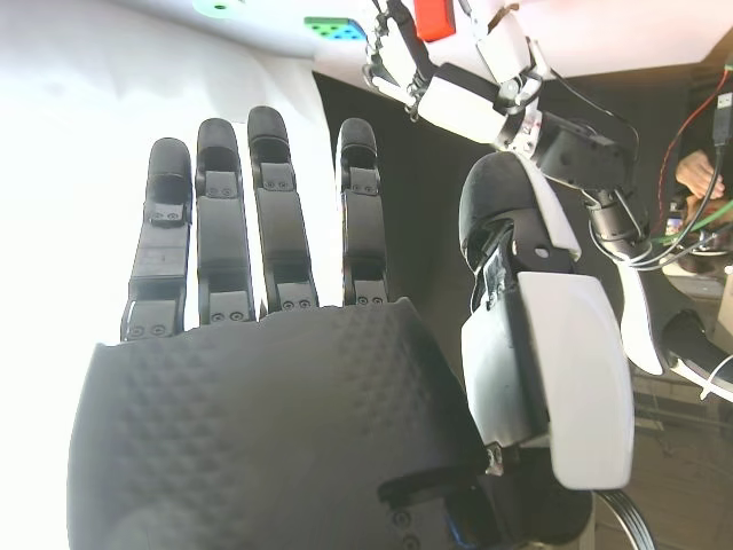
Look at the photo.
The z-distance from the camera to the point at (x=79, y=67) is 36.3 cm.
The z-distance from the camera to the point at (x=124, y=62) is 39.3 cm.
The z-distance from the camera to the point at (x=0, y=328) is 33.2 cm.
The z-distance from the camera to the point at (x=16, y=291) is 33.8 cm.
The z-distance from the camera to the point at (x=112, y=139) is 37.9 cm.
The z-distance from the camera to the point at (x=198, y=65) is 45.0 cm.
